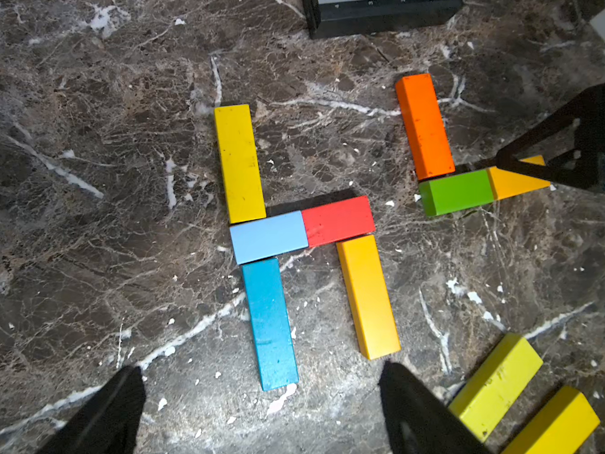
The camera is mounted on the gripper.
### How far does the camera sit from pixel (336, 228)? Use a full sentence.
Looking through the camera, pixel (336, 228) is about 10.2 in away.

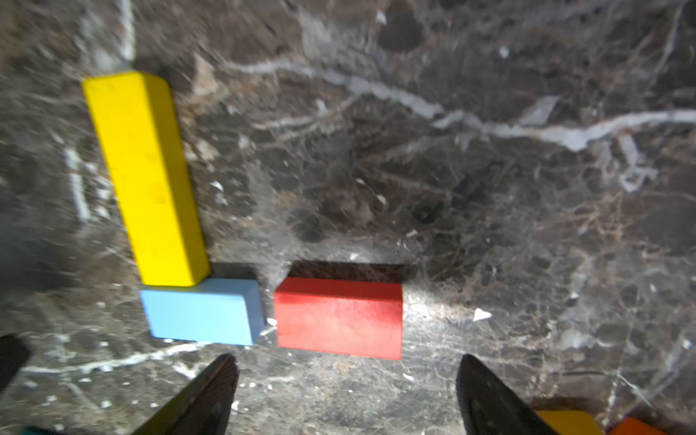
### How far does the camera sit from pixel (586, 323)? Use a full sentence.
Looking through the camera, pixel (586, 323) is about 4.3 in away.

